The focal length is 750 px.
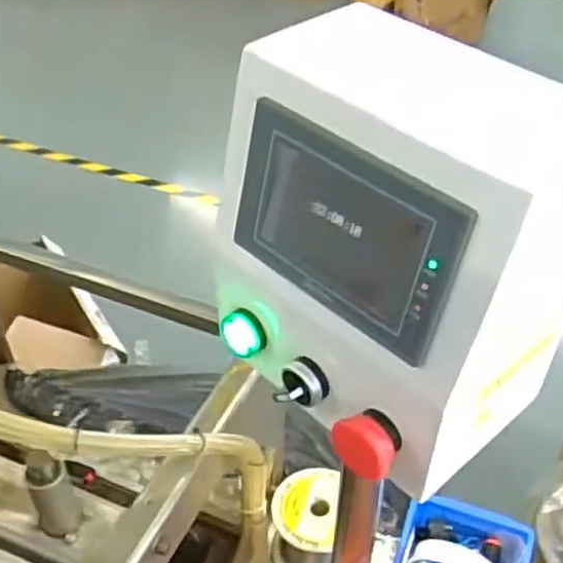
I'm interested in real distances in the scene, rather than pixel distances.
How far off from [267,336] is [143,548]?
18.7 cm

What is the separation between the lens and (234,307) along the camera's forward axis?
0.474 m

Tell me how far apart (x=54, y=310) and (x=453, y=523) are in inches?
40.91

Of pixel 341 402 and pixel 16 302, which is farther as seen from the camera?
pixel 16 302

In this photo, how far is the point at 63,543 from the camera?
1.711 ft

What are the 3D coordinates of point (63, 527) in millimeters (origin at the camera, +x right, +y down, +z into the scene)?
(-157, 176, 527)

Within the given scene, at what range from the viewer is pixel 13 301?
1.742 meters

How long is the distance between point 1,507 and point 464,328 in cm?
37.9

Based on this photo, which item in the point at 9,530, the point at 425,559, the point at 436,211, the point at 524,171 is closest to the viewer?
the point at 436,211

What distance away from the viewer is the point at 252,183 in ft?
1.360

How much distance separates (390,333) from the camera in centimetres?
36.7

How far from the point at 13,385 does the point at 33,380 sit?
0.022m

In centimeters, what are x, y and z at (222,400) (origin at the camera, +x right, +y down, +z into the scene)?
(-5.0, 10.1, 62.9)

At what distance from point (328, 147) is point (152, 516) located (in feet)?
1.041

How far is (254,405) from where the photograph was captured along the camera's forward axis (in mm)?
745

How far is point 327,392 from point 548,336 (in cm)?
13.0

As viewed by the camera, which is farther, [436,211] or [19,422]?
[19,422]

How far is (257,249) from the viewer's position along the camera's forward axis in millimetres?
422

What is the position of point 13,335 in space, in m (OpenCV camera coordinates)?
(-0.562, 0.115, 1.585)

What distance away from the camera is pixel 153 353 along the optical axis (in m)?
1.961

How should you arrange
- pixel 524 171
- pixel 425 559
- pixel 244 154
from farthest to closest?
pixel 425 559
pixel 244 154
pixel 524 171

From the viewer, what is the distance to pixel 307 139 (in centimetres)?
38.2
